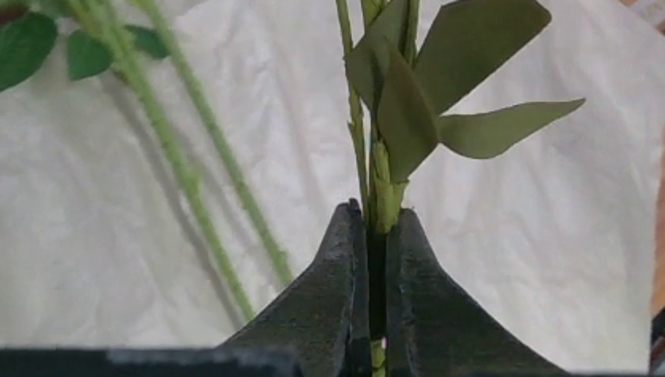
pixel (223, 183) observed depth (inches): 12
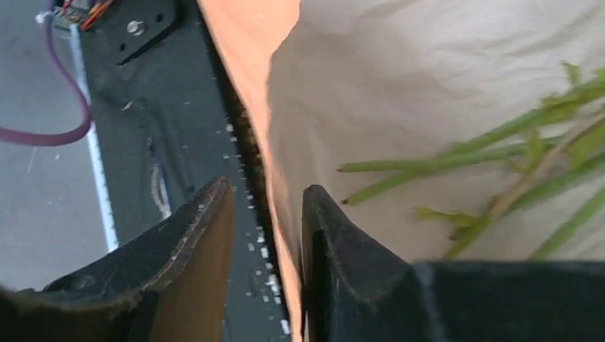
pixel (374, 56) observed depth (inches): 10
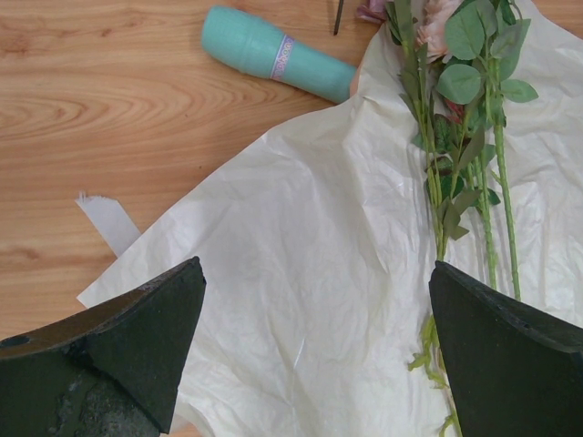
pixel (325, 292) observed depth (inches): 12
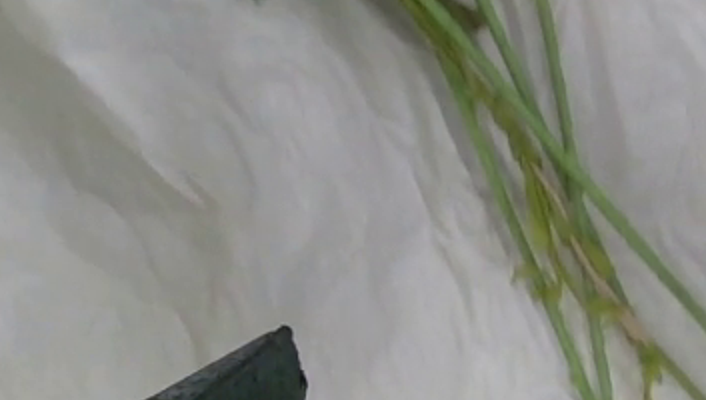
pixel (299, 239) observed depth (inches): 13
